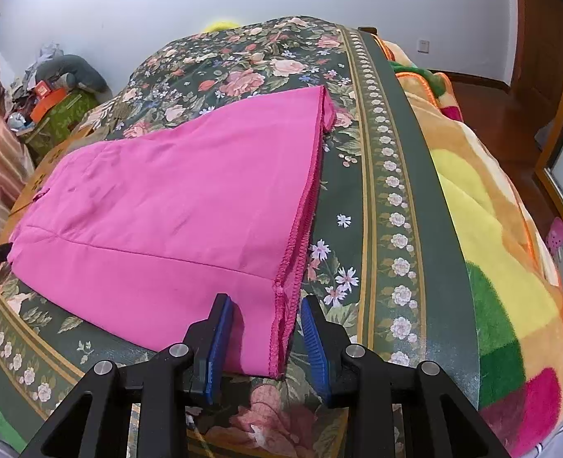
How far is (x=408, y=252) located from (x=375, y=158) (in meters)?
0.092

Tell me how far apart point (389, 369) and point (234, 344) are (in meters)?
0.063

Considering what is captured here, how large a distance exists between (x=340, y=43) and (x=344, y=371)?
1.636 feet

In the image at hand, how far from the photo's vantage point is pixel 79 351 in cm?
8.6

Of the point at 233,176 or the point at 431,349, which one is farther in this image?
the point at 233,176

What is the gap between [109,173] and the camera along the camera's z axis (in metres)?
0.201

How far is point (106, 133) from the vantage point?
1.609 ft

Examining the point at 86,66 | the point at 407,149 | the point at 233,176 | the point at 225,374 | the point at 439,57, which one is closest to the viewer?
the point at 225,374

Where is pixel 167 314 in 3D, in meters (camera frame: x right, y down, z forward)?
(-0.054, 0.041, 0.108)

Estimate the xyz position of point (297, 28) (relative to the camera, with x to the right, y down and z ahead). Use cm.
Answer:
(4.4, -44.6, 43.4)

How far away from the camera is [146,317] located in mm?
106

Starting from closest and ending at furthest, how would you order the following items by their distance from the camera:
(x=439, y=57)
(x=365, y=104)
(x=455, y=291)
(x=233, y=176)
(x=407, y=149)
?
(x=455, y=291) → (x=233, y=176) → (x=407, y=149) → (x=365, y=104) → (x=439, y=57)

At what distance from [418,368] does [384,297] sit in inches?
2.43

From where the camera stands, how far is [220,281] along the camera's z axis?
118 mm

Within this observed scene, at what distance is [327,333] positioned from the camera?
8.6 cm

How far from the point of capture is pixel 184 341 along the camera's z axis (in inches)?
3.11

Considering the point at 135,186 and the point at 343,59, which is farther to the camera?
the point at 343,59

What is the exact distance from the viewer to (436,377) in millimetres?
59

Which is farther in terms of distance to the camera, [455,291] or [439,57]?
[439,57]

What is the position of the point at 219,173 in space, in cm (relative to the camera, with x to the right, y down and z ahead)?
(-4.6, -4.2, 18.3)

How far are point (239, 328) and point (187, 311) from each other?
0.090 feet

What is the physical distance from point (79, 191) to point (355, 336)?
25.4 cm

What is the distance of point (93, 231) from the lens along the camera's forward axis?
14.7 centimetres
